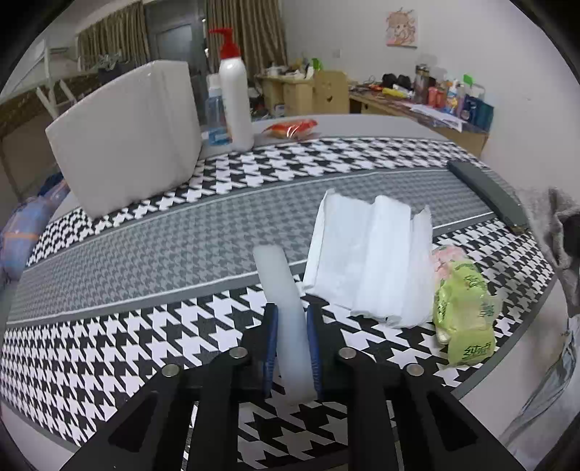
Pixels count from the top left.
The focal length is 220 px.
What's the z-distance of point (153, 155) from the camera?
19.9 centimeters
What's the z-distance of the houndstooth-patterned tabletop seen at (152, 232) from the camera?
19.3 centimeters
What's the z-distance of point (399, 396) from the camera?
6.1 centimeters
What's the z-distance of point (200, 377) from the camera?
6.9 centimeters
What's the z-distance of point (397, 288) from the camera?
12.6 centimeters
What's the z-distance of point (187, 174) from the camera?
24.3 centimeters
